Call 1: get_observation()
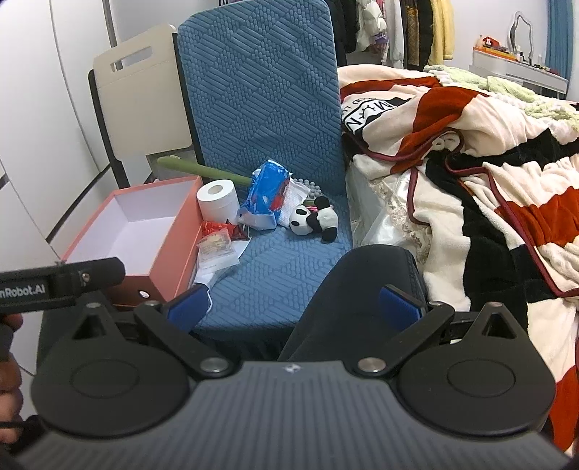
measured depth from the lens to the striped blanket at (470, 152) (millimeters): 378
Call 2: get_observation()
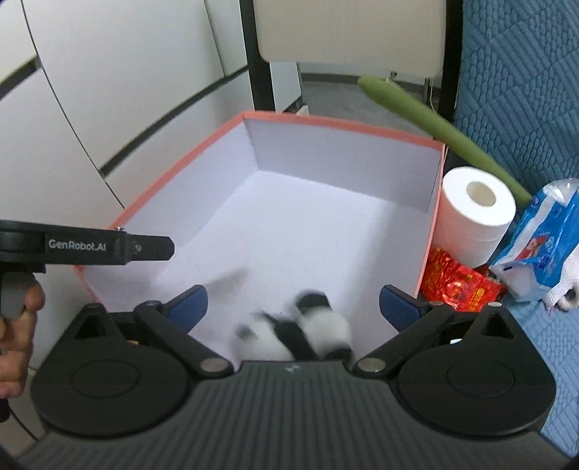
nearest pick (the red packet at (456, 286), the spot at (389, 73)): red packet at (456, 286)
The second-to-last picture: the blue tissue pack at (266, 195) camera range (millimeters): 585
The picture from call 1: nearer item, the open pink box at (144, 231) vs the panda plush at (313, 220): panda plush
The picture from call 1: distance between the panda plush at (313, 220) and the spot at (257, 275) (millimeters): 170
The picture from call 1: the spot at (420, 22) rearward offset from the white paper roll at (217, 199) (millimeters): 721
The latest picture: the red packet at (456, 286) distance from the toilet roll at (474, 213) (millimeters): 79
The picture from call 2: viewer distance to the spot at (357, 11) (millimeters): 255
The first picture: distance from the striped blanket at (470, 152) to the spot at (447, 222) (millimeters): 177
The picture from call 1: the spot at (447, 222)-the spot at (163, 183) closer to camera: spot at (447, 222)
